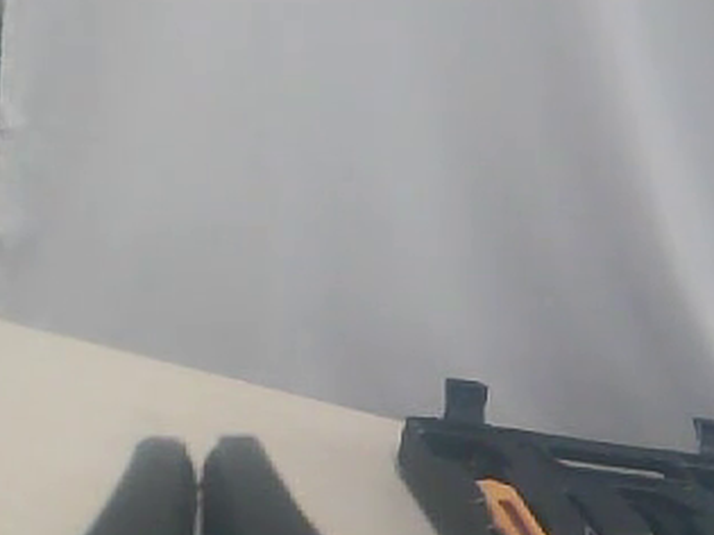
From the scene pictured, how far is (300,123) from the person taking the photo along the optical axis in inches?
27.22

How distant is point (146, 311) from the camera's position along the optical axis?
73.5cm

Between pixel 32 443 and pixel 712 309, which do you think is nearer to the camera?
pixel 32 443

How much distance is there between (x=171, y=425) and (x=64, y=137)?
211 mm

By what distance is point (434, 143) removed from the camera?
0.699 meters

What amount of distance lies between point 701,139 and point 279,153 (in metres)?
0.248

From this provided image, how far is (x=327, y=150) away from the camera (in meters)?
0.699

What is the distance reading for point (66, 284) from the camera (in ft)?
2.371

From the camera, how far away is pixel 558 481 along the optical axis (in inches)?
22.16

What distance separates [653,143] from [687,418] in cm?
18.1

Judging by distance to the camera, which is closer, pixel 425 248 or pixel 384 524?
pixel 384 524

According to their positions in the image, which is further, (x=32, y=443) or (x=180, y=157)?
(x=180, y=157)

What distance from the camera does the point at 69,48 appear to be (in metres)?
0.662

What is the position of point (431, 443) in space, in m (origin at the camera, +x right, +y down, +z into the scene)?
(0.037, 0.090, 0.582)

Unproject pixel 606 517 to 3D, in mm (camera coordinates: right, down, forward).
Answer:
(113, 115, 542)

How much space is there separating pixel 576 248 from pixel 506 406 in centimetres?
11.8

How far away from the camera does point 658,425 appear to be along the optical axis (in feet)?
2.486

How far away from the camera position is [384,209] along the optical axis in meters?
0.716

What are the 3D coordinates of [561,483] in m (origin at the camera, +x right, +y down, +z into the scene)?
(0.097, 0.104, 0.561)

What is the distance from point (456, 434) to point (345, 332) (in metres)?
0.174

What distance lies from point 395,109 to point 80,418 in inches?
11.02
